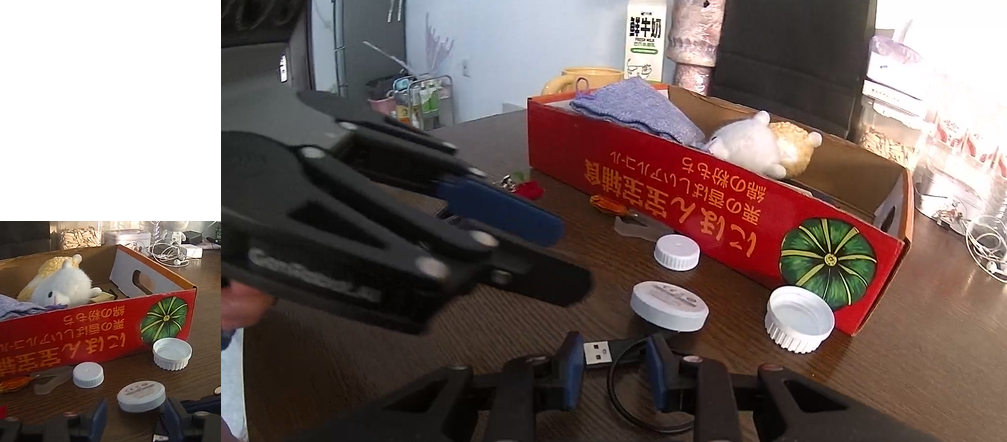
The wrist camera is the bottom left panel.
A gripper closing on the upturned ribbed cap at (171, 354) needs an opening of about 0.041 meters.
The straight-line distance between the upturned ribbed cap at (171, 354) and the flat white lid at (141, 396) is 0.072 meters.
For the small white cap at (87, 374), the width is 0.030 meters.
In reality, the flat white lid at (141, 396) is 0.041 meters wide.
